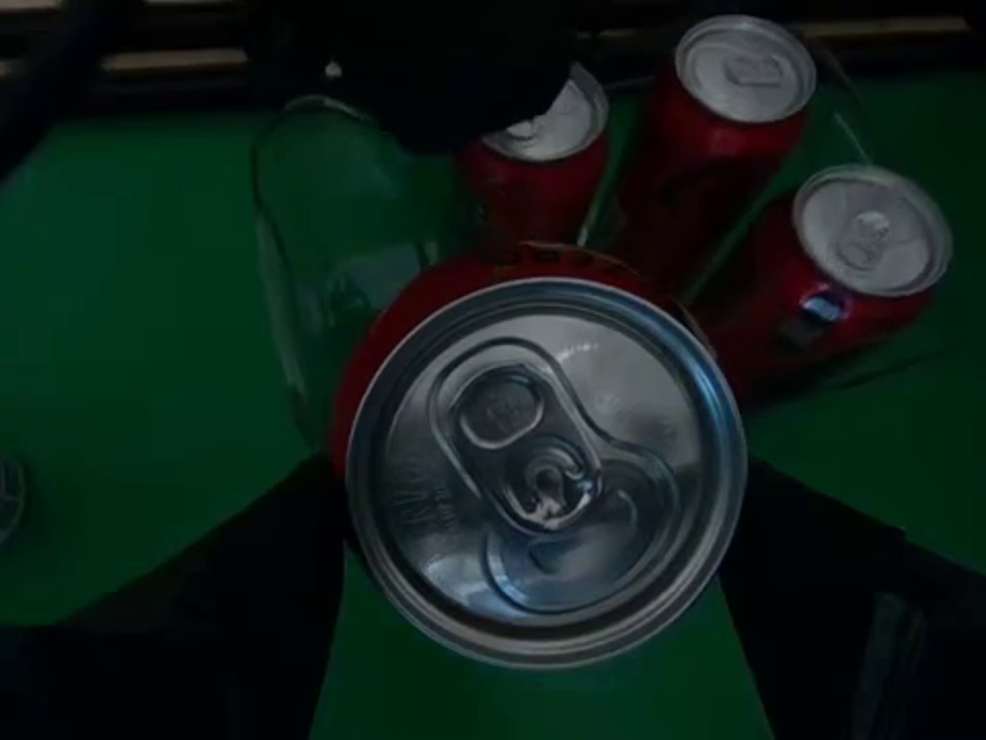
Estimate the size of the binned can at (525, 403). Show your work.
Real size ≈ 5.7 cm
Opposite edges: (482, 254), (601, 658)
Apparent size = √((601 - 482)² + (658 - 254)²) = 421 px
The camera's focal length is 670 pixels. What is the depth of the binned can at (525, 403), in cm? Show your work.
Depth = focal length · real size / apparent size = 670 · 5.7 / 421 = 9.1 cm
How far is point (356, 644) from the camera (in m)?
0.29
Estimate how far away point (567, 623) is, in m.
0.09
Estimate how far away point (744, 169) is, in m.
0.26
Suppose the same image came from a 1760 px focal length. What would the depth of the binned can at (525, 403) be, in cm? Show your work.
Depth = focal length · real size / apparent size = 1760 · 5.7 / 421 = 23.8 cm
